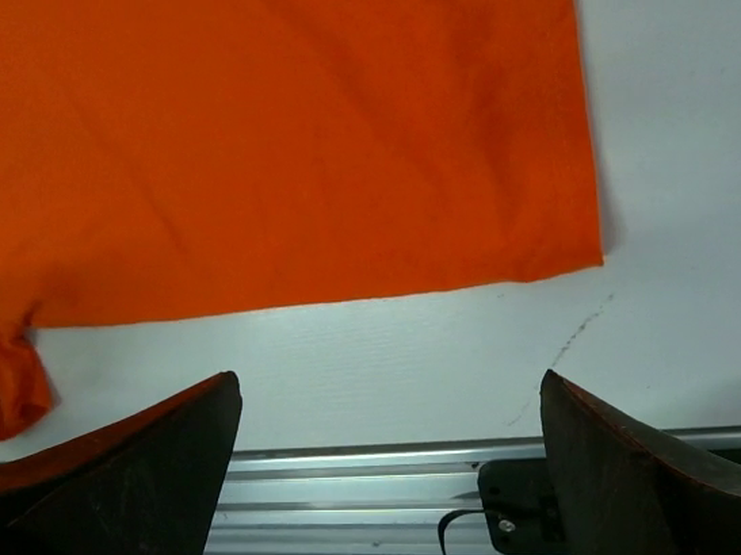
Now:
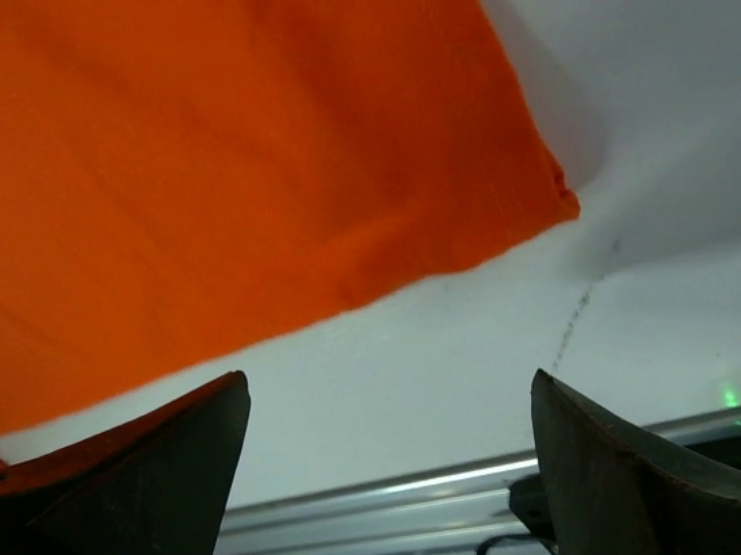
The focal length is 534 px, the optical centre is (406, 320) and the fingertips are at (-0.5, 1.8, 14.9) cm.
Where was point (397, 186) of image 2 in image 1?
[507, 203]
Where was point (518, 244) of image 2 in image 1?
[566, 272]
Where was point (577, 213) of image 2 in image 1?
[602, 263]
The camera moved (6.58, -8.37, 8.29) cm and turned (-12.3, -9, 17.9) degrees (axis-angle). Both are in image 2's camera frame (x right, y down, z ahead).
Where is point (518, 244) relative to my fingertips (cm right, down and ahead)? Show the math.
Match in image 1: (566, 272)
Lens distortion: small
Without the rotation = (566, 272) rotated by (12.3, 9, -17.9) degrees = (629, 79)
Shift in y = 79 - 244 = -165 px
Pixels from centre = 79 - 320 = -241 px
Depth = (focal length × move down - pixels from centre × move ahead) / shift = (534 × (-8.37) - (-241) × 8.29) / (-165) = (-4469.58 - (-1997.89)) / (-165) = -2471.69 / (-165) = 15.0 cm
Right of the camera = (x - centre x) × depth / focal length = (518 - 406) × 15.0 / 534 = 3.1 cm
Down from the camera = (y - centre y) × depth / focal length = (244 - 320) × 15.0 / 534 = -2.1 cm
From the fingertips = (right, down, depth) - fingertips = (3.1, -2.1, 15.0) - (-0.5, 1.8, 14.9) = (3.6, -3.9, 0.1) cm
Would the fingertips close on that exact spot? no
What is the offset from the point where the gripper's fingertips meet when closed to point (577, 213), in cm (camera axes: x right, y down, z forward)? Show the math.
Match in image 1: (602, 263)
Lens distortion: small
Without the rotation = (602, 263) rotated by (12.3, 9, -17.9) degrees = (668, 54)
Shift in y = 54 - 213 = -159 px
Pixels from centre = 54 - 320 = -266 px
Depth = (focal length × move down - pixels from centre × move ahead) / shift = (534 × (-8.37) - (-266) × 8.29) / (-159) = (-4469.58 - (-2205.14)) / (-159) = -2264.44 / (-159) = 14.2 cm
Right of the camera = (x - centre x) × depth / focal length = (577 - 406) × 14.2 / 534 = 4.5 cm
Down from the camera = (y - centre y) × depth / focal length = (213 - 320) × 14.2 / 534 = -2.8 cm
From the fingertips = (right, down, depth) - fingertips = (4.5, -2.8, 14.2) - (-0.5, 1.8, 14.9) = (5.0, -4.6, -0.7) cm
Would the fingertips close on that exact spot? no
